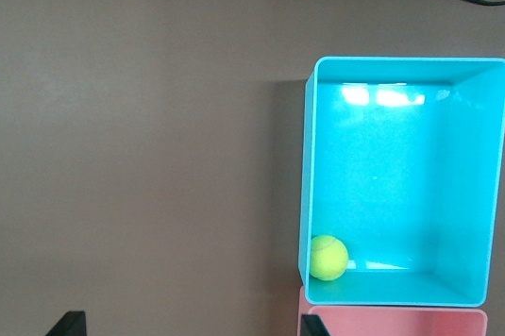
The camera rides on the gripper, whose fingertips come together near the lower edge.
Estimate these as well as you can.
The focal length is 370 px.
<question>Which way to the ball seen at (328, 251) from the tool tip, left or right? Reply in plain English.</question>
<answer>Hmm, right.</answer>
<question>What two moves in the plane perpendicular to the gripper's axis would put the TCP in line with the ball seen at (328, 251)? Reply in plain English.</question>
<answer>It's 17.0 cm to the right and 7.2 cm down in the gripper's frame.</answer>
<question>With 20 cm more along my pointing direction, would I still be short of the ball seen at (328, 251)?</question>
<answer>yep</answer>
